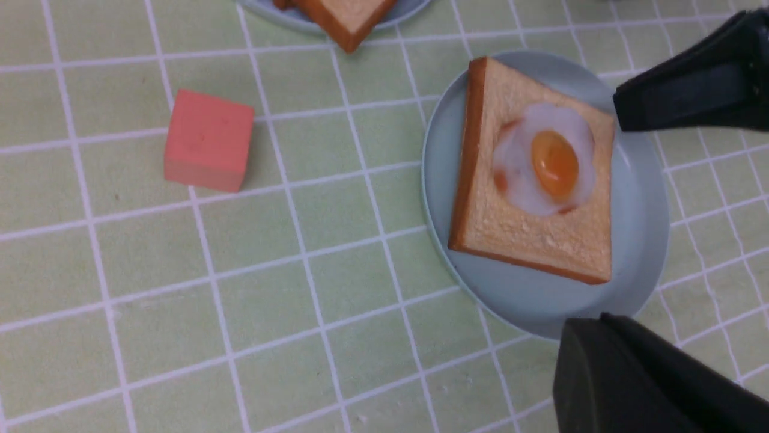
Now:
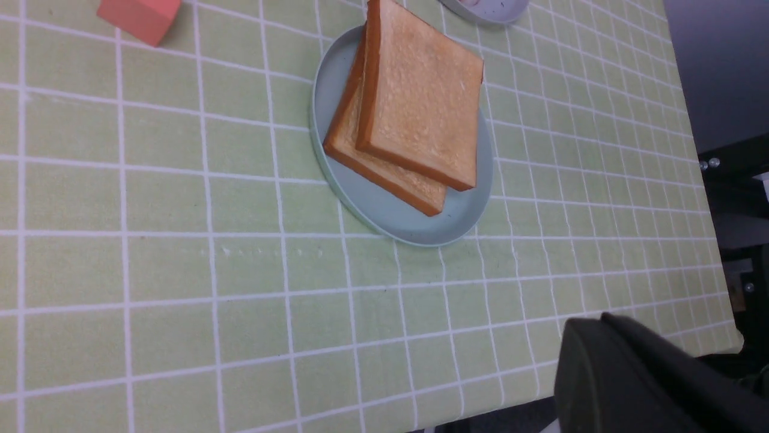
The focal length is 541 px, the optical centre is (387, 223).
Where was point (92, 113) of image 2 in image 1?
[185, 303]
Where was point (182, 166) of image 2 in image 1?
[294, 330]
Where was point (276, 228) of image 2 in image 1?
[413, 368]
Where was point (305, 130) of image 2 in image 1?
[421, 228]
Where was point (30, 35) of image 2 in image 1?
[102, 234]
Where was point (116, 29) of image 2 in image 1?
[189, 187]
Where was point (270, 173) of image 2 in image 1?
[393, 299]
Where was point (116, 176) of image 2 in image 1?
[227, 371]
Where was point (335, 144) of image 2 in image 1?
[464, 247]
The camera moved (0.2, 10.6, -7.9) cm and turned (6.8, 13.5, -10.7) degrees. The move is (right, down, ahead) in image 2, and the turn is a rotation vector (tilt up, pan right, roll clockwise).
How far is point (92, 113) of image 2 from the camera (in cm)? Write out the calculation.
Same point in image 1: (185, 303)
Lens distortion: small
With the camera's turn undone = (185, 303) rotated by (-6.8, -13.5, 10.7) degrees = (-4, 327)
Disparity in y = 327 - 113 = 214 px
Pixels from centre = 327 - 223 = 104 px
Depth = (focal length × move down - pixels from centre × move ahead) / disparity = (541 × 10.6 - 104 × (-7.9)) / 214 = (5734.6 - (-821.6)) / 214 = 6556.2 / 214 = 30.6 cm
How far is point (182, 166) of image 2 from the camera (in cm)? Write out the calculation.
Same point in image 1: (294, 330)
Lens distortion: small
With the camera's turn undone = (294, 330) rotated by (-6.8, -13.5, 10.7) degrees = (122, 376)
Disparity in y = 376 - 166 = 210 px
Pixels from centre = 376 - 223 = 153 px
Depth = (focal length × move down - pixels from centre × move ahead) / disparity = (541 × 10.6 - 153 × (-7.9)) / 210 = (5734.6 - (-1208.7)) / 210 = 6943.3 / 210 = 33.1 cm
